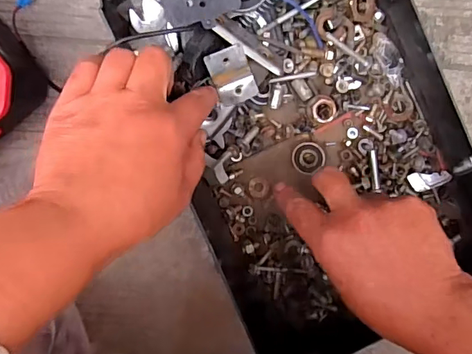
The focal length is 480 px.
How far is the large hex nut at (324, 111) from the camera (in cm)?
42.1
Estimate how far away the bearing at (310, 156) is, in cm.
42.6
